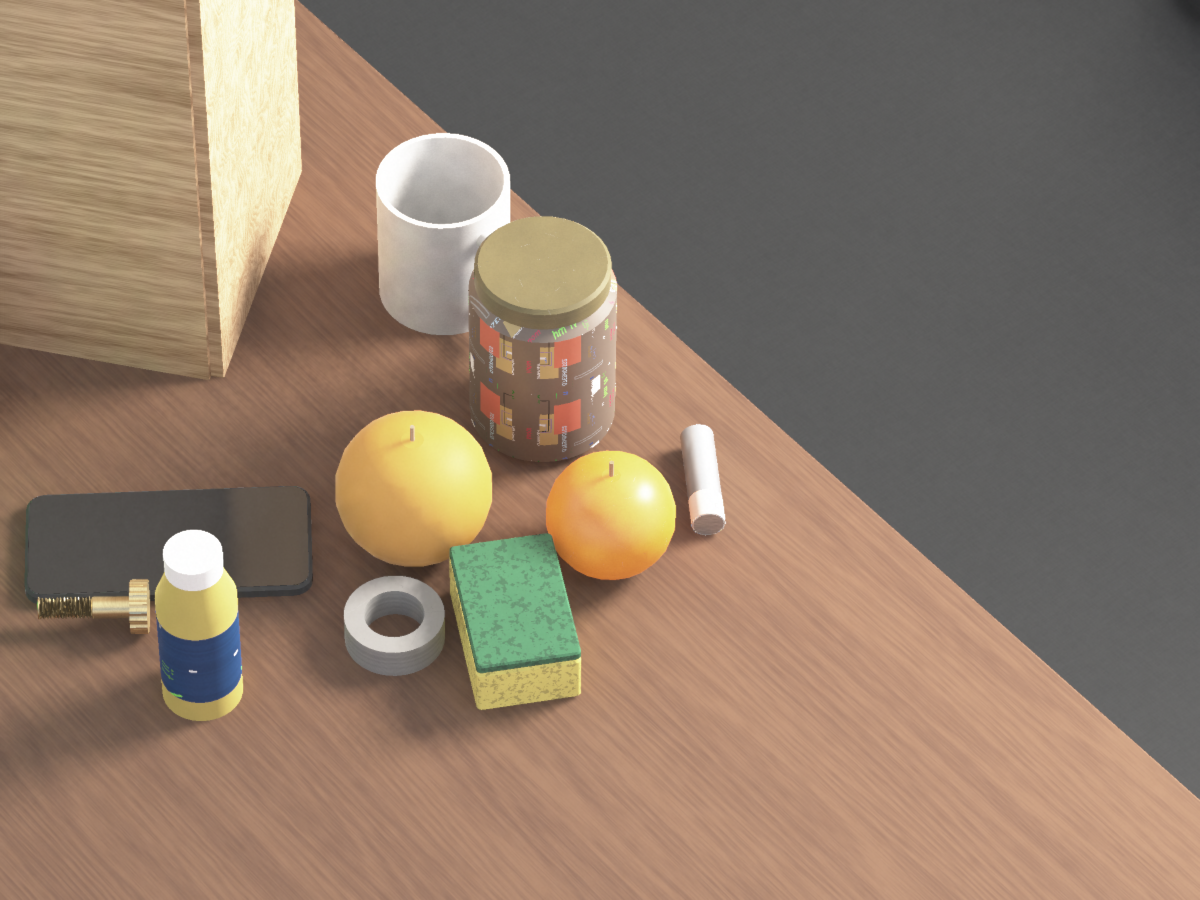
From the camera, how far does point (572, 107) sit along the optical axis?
12.969 ft

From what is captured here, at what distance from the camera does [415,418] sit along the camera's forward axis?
276.9cm

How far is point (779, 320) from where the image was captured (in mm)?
3806

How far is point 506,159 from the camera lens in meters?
3.915

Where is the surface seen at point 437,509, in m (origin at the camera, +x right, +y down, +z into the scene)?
(-0.086, 0.031, 2.746)

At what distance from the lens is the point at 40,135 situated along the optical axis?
277.4cm

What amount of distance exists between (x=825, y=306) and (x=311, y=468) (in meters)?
1.030

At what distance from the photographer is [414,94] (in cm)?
396.1

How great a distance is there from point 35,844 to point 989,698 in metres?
0.504

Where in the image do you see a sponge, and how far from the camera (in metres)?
[515,621], 2.726 metres

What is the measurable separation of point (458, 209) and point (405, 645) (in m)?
0.312

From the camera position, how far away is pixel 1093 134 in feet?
12.923

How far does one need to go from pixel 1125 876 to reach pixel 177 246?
0.613 metres

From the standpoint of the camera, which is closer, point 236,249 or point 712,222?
point 236,249

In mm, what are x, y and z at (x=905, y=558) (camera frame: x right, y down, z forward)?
(164, 58, 2806)

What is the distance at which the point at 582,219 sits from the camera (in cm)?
387.3

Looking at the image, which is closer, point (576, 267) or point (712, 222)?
point (576, 267)
